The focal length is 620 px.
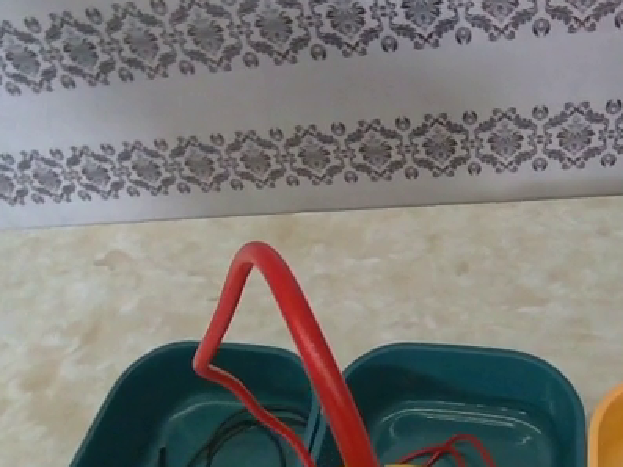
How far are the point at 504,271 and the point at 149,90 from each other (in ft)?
1.173

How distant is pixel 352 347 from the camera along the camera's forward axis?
51.4 centimetres

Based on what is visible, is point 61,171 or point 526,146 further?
point 61,171

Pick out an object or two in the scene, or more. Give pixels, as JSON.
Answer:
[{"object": "red cable", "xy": [325, 354]}]

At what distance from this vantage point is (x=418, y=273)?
55.2cm

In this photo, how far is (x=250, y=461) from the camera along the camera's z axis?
46.1cm

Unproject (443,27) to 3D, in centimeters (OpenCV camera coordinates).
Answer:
(10.3, -16.1, 48.2)

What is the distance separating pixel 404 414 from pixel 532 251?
194mm

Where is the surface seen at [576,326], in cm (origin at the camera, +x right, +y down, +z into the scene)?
(21.1, 7.4, 47.1)

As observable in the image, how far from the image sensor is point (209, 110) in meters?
0.584

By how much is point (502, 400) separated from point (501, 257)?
155 mm

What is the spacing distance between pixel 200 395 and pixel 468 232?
280 mm

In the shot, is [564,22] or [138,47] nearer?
[564,22]

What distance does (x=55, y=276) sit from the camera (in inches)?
26.74

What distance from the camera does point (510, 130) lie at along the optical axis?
533 mm

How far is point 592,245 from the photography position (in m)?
0.523

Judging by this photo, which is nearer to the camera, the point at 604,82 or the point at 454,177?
the point at 604,82

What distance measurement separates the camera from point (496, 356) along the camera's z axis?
400mm
